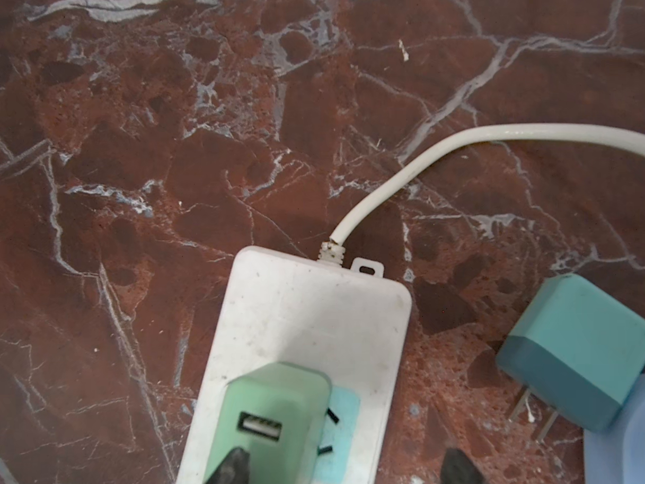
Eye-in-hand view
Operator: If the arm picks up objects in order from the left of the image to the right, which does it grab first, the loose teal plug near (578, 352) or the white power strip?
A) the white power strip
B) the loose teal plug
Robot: A)
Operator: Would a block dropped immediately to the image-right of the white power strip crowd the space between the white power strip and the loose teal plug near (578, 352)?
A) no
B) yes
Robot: B)
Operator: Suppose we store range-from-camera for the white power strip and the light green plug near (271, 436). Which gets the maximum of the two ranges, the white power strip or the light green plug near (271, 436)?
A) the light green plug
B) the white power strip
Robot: B)
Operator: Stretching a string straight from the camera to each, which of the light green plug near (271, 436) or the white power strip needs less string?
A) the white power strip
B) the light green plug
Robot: B)
